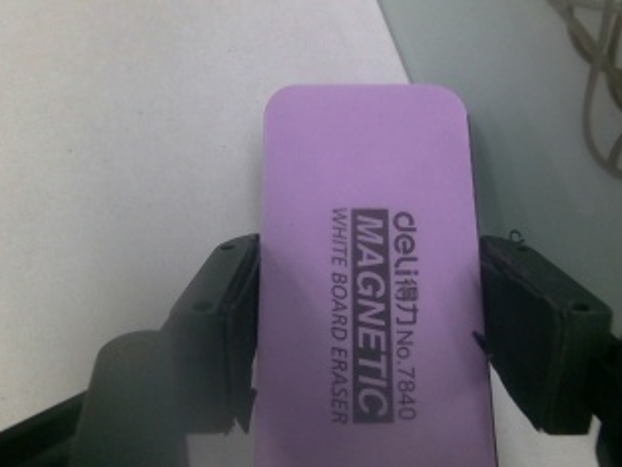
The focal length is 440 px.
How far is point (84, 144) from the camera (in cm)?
13.2
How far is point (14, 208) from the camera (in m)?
0.127
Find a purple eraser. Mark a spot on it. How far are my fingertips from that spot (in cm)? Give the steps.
Where the fingertips would meet: at (364, 264), depth ≈ 11.2 cm
Purple eraser: at (373, 406), depth ≈ 7.8 cm
Forward = object depth − fingertip depth = 7.8 − 11.2 = -3.4 cm
Right of the fingertips ≈ -0.1 cm
Down from the fingertips ≈ 2.3 cm
Straight-line distance = √(forward² + right² + down²) = √((-3.4)² + (-0.1)² + 2.3²) = 4.1 cm
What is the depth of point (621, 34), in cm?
8.3
